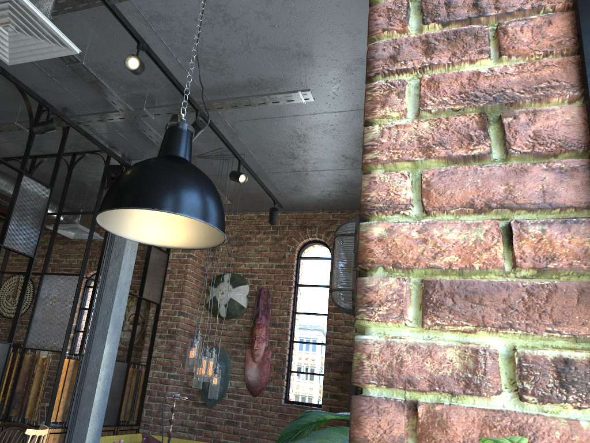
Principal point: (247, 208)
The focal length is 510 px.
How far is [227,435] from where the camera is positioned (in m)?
5.30

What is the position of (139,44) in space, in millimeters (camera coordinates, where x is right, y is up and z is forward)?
(-637, 963, 2992)

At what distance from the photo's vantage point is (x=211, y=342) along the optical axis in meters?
5.73

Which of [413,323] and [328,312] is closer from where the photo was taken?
[413,323]

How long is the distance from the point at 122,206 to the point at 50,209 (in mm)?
4371

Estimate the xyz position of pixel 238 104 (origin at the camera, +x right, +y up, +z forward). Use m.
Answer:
(-0.06, 0.74, 3.59)

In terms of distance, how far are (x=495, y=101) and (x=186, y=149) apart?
1622 millimetres

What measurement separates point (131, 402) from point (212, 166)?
254 cm

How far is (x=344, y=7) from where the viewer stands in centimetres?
278

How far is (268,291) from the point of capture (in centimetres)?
563

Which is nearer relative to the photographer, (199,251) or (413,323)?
(413,323)

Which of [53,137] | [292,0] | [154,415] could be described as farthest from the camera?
[154,415]

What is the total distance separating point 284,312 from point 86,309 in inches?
108

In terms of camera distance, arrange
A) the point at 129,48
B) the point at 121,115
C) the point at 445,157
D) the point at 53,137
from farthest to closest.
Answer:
the point at 53,137 → the point at 121,115 → the point at 129,48 → the point at 445,157

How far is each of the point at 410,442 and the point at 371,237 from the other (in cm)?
22

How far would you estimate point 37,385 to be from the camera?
4288mm

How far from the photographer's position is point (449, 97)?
62 cm

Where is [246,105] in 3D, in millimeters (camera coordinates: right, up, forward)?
(-1, 732, 3628)

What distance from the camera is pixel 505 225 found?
1.84 feet

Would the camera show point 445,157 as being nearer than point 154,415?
Yes

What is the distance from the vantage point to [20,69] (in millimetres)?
3751

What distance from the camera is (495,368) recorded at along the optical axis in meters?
0.50

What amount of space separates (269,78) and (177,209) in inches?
76.2
